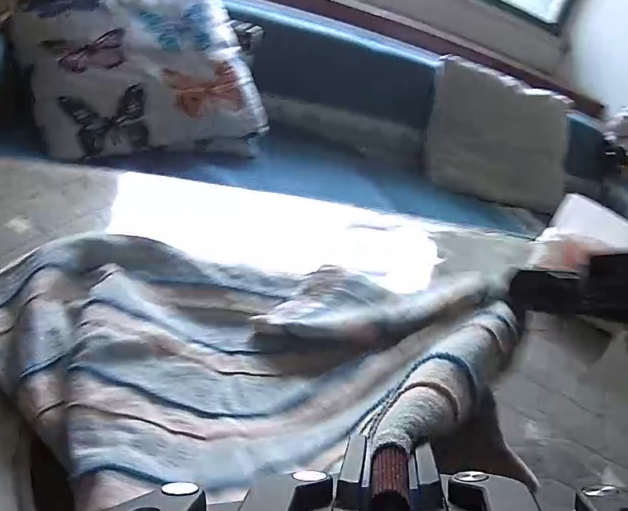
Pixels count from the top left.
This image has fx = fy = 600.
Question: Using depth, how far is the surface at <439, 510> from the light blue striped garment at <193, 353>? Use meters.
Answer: 0.231 m

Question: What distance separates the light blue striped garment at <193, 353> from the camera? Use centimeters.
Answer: 31.3 cm

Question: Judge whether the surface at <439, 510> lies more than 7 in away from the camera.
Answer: nope

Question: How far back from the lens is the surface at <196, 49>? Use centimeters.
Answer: 149.7 cm

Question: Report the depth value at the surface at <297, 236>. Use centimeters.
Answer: 54.0 cm

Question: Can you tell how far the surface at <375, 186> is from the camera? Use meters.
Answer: 1.742 m

